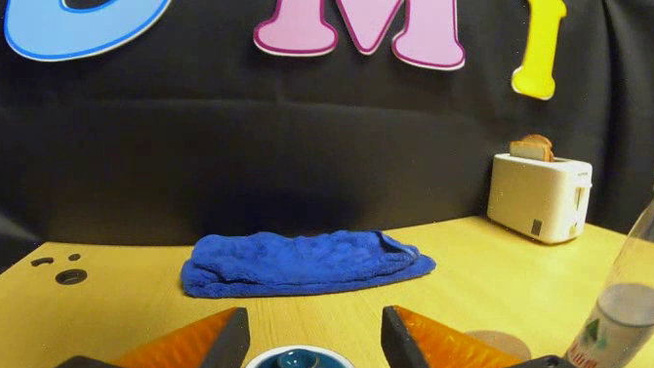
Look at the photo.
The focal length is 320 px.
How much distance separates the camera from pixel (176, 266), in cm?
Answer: About 43.6 cm.
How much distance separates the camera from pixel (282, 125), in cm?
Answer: About 43.6 cm.
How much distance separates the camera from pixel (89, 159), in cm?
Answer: About 37.0 cm.
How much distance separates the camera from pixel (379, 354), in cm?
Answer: About 26.3 cm.
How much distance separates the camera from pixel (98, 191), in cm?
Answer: About 40.2 cm.
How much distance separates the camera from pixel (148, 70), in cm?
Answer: About 34.3 cm.
